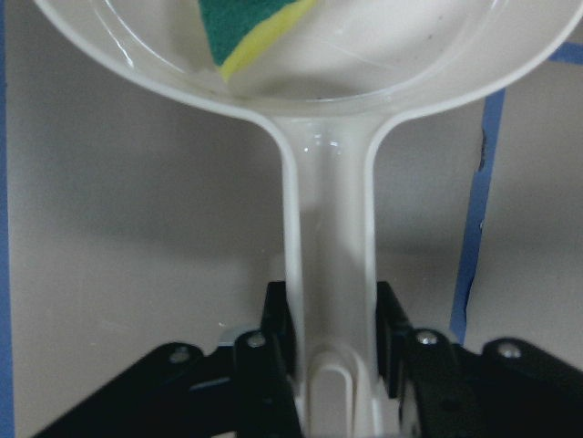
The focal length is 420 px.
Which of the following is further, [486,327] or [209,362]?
[486,327]

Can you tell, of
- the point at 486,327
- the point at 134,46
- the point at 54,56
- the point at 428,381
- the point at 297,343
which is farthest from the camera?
the point at 486,327

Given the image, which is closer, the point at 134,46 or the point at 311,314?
the point at 311,314

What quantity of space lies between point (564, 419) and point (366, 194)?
8.7 centimetres

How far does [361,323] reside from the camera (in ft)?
0.476

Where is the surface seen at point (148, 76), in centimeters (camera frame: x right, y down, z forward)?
(-6.1, -5.9, 17.6)

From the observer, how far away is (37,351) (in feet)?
0.693

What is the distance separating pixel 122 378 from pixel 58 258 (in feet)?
0.458

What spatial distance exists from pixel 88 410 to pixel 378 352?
87mm

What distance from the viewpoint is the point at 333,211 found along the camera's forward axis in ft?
0.502

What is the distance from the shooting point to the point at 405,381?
100 mm

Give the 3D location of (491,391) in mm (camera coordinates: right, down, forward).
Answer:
(48, 43, 104)

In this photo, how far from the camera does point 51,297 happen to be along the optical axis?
0.210 m

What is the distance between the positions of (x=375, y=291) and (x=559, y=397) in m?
0.061

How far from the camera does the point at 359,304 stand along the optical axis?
14.6 cm

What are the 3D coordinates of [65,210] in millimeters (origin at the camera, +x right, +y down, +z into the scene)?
(-113, -4, 207)

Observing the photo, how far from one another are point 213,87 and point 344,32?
0.061m

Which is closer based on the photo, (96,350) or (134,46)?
(134,46)

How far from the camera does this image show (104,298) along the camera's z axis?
0.212m

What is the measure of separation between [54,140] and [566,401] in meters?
0.222

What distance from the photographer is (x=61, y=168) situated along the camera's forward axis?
20.5 centimetres

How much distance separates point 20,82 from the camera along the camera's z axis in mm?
200

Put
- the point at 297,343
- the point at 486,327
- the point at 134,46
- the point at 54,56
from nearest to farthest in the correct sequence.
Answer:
the point at 297,343
the point at 134,46
the point at 54,56
the point at 486,327
